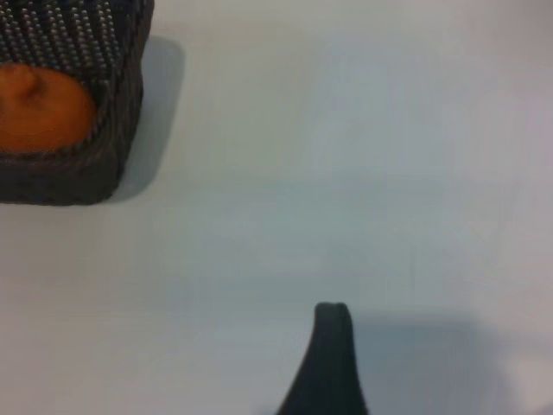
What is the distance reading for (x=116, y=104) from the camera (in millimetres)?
328

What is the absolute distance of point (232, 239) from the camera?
344 mm

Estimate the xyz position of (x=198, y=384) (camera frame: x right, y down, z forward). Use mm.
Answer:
(-52, 121, 289)

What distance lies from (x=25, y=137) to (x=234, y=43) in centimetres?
24.0

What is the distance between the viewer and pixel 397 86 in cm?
43.5

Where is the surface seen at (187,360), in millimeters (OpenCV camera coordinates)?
(-61, 109, 298)

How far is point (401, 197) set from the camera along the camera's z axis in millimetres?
360

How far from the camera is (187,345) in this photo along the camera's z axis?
303 mm

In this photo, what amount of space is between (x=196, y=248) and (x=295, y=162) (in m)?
0.113

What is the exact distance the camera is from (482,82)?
434mm

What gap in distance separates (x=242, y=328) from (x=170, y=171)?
15.4cm

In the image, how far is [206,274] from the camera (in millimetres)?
330

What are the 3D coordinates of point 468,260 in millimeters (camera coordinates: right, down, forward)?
(139, 46, 328)

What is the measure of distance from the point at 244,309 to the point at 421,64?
308 mm

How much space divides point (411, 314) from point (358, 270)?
0.047 m

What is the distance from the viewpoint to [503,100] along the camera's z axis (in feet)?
1.371

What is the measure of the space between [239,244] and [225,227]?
1.9 cm

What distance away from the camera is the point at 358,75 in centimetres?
44.8
